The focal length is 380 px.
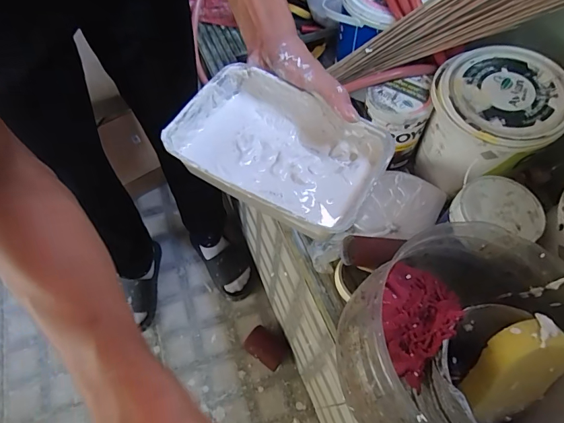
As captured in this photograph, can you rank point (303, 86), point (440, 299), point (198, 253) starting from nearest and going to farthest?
point (303, 86) < point (440, 299) < point (198, 253)

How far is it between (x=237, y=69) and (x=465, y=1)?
0.36 metres

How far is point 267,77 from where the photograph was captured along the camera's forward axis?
13.46 inches

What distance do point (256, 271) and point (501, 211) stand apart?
2.463 feet

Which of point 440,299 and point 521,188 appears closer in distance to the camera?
point 440,299

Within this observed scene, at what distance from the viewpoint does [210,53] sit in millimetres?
815

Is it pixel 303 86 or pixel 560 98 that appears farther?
pixel 560 98

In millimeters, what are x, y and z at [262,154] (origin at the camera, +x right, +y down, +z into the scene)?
(-17, -50, 333)

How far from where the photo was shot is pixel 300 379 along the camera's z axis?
102.7 centimetres

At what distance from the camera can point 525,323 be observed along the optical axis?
37.7 centimetres

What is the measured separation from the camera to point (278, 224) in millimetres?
678

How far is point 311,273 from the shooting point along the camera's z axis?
610mm

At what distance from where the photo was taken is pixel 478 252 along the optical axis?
0.47m

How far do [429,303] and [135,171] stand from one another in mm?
1037

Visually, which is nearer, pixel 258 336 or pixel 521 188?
pixel 521 188

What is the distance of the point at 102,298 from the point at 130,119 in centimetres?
108.9

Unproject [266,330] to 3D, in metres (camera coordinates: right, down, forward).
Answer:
(-0.042, 0.332, 1.065)

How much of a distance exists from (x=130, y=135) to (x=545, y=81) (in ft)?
3.59

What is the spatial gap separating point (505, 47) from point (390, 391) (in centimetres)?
51.5

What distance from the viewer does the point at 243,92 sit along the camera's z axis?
1.192ft

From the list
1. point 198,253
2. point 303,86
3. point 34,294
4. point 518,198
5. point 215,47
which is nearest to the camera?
point 34,294

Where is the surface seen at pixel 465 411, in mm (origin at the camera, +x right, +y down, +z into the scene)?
(171, 186, 355)

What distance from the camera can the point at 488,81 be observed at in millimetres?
545
